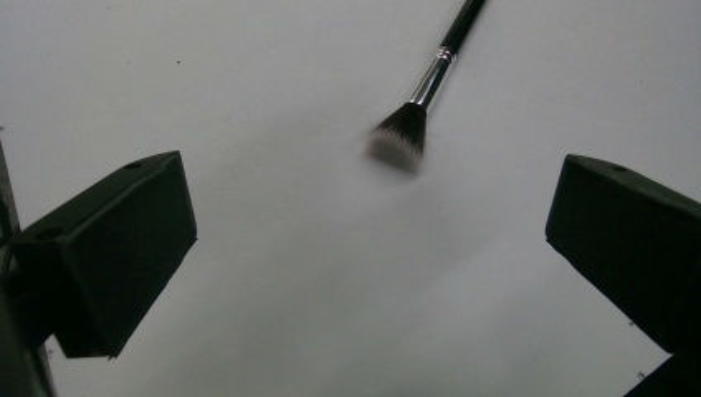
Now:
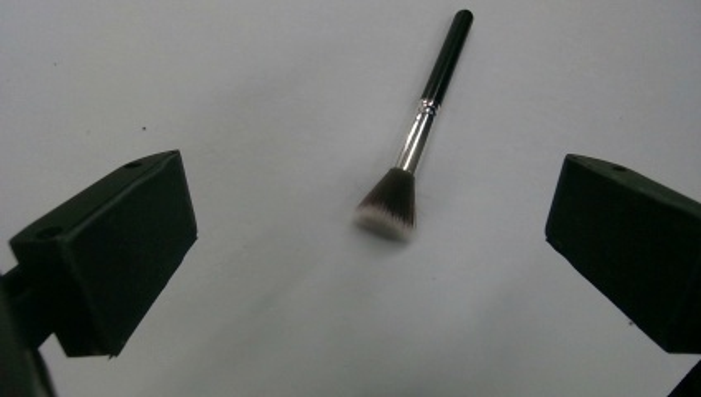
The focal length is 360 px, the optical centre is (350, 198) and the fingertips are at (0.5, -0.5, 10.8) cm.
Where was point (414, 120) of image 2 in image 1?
[431, 64]
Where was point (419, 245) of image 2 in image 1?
[427, 178]
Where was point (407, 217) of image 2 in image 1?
[416, 141]
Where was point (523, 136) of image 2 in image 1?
[538, 90]
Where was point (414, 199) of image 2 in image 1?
[424, 134]
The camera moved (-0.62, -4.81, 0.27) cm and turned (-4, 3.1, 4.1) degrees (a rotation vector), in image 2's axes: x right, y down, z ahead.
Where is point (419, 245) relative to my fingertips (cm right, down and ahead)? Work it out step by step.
Match in image 1: (427, 178)
Lens distortion: small
Corrected for the turn = (427, 178) rotated by (4, -3.1, -4.1) degrees = (405, 148)
Shift in y = 148 - 245 = -97 px
Pixels from centre = 148 - 198 = -50 px
Depth = (focal length * move down - pixels from centre * move ahead) / shift = (360 * (-4.81) - (-50) * 0.27) / (-97) = (-1731.6 - (-13.5)) / (-97) = -1718.1 / (-97) = 17.7 cm
Right of the camera = (x - centre x) * depth / focal length = (419 - 350) * 17.7 / 360 = 3.4 cm
Down from the camera = (y - centre y) * depth / focal length = (245 - 198) * 17.7 / 360 = 2.3 cm
From the fingertips = (right, down, depth) - fingertips = (3.4, 2.3, 17.7) - (0.5, -0.5, 10.8) = (2.9, 2.8, 6.9) cm
Between the fingers? no
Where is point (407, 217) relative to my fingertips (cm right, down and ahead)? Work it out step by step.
Match in image 1: (416, 141)
Lens distortion: small
Corrected for the turn = (416, 141) rotated by (4, -3.1, -4.1) degrees = (392, 112)
Shift in y = 112 - 217 = -105 px
Pixels from centre = 112 - 198 = -86 px
Depth = (focal length * move down - pixels from centre * move ahead) / shift = (360 * (-4.81) - (-86) * 0.27) / (-105) = (-1731.6 - (-23.22)) / (-105) = -1708.38 / (-105) = 16.3 cm
Right of the camera = (x - centre x) * depth / focal length = (407 - 350) * 16.3 / 360 = 2.6 cm
Down from the camera = (y - centre y) * depth / focal length = (217 - 198) * 16.3 / 360 = 0.9 cm
From the fingertips = (right, down, depth) - fingertips = (2.6, 0.9, 16.3) - (0.5, -0.5, 10.8) = (2.1, 1.4, 5.5) cm
Between the fingers? no
